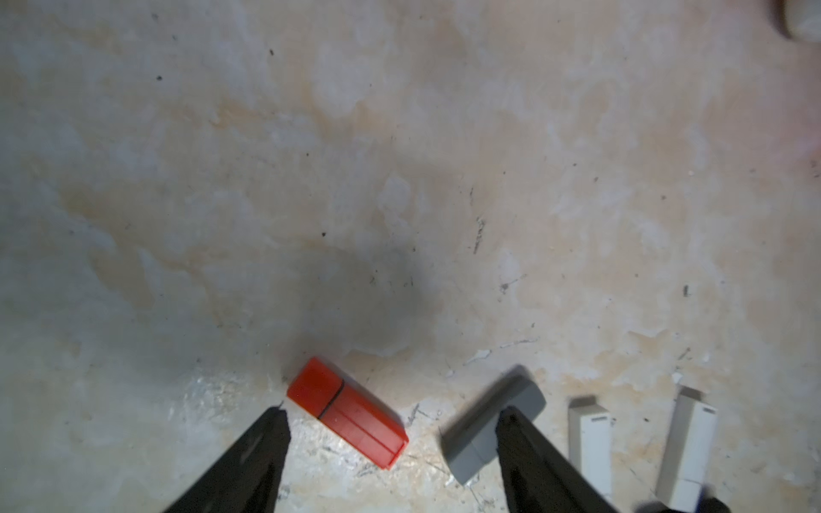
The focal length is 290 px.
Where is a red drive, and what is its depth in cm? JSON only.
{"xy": [320, 390], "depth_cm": 11.9}
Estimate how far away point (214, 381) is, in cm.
11.7
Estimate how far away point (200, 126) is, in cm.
11.7
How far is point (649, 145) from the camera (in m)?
0.158
